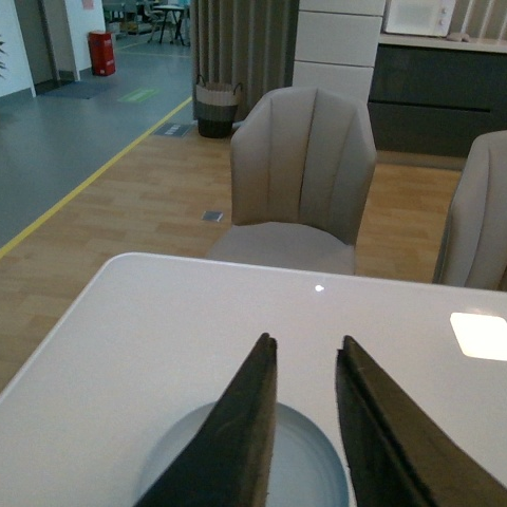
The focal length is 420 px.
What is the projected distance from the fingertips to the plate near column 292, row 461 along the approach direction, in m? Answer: 0.190
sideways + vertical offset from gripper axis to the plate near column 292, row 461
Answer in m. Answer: 0.020 right and 0.323 down
